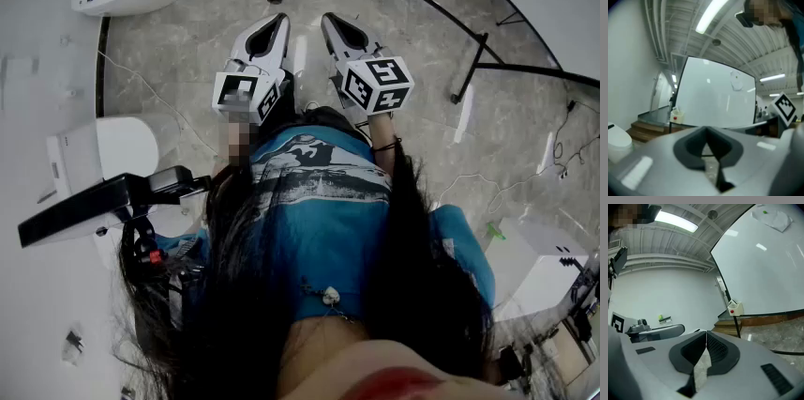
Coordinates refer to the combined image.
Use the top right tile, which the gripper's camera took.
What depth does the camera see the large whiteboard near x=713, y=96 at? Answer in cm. 68.9 centimetres.
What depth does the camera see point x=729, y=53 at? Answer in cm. 165.5 centimetres.
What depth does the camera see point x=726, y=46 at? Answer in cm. 118.9 centimetres.
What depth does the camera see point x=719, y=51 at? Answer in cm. 164.5 centimetres.
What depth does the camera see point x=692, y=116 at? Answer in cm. 62.1 centimetres.
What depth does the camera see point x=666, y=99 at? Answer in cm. 450.5 centimetres.
